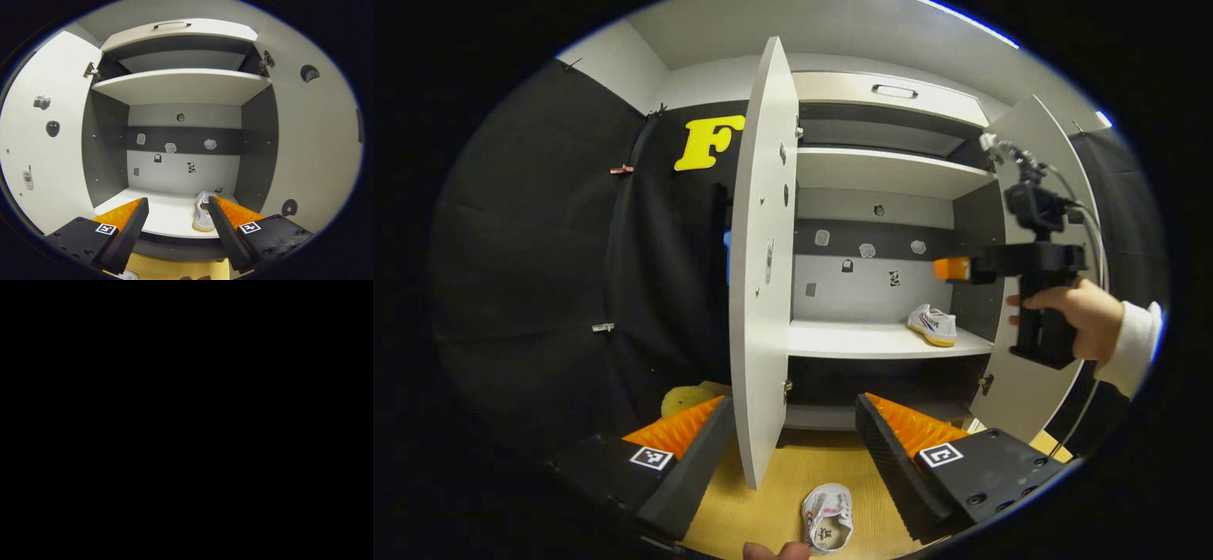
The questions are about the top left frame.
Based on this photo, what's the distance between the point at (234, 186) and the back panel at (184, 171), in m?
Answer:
0.237
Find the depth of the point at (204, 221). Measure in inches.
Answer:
10.8
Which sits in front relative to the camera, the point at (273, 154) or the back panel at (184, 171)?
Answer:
point at (273, 154)
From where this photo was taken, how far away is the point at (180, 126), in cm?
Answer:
51.3
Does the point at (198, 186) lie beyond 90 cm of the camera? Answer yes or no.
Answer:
No.
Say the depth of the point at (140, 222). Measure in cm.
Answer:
9.5
